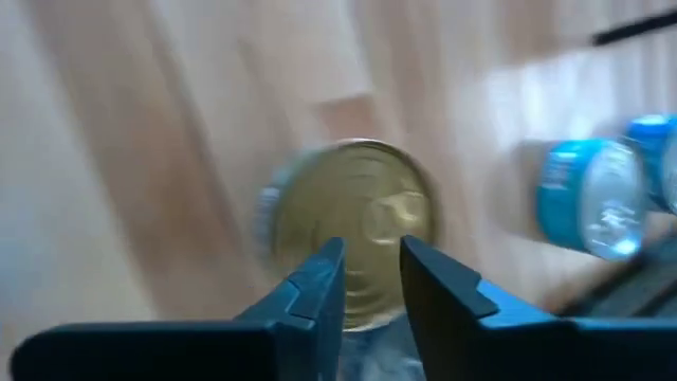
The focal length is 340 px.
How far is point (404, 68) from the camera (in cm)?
19.2
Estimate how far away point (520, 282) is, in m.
0.251
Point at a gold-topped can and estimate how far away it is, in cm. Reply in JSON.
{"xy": [351, 194], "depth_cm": 14.9}
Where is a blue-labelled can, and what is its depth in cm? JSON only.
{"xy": [590, 199], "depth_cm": 22.6}
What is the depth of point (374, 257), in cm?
15.7
